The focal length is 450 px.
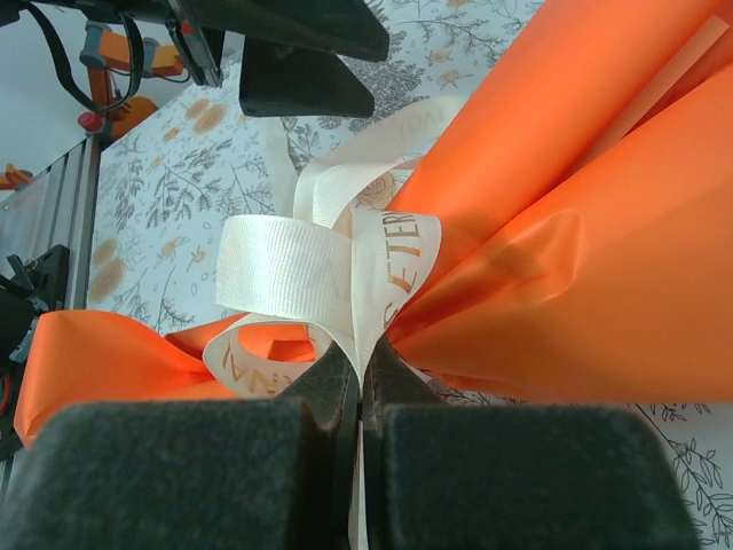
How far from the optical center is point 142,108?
0.571m

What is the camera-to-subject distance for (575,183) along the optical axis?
0.447 ft

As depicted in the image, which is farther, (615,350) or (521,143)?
(521,143)

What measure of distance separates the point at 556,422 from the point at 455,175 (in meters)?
0.137

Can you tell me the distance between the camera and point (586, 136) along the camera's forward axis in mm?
142

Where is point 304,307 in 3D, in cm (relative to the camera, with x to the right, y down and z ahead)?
(-1.5, 0.8, 10.6)

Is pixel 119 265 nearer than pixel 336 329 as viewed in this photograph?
No

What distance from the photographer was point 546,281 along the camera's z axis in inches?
5.16

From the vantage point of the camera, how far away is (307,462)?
40mm

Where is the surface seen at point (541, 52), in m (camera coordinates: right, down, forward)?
(0.061, -0.078, 0.157)

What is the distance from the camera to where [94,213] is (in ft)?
1.489

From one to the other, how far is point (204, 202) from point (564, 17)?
29.2 centimetres

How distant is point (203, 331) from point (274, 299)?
4.15 inches

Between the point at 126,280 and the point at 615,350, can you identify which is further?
the point at 126,280

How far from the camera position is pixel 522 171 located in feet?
0.486

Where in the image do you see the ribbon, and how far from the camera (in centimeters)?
[285, 269], 10.7 centimeters

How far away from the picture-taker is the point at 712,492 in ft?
0.462

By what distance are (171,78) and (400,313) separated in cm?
54.0
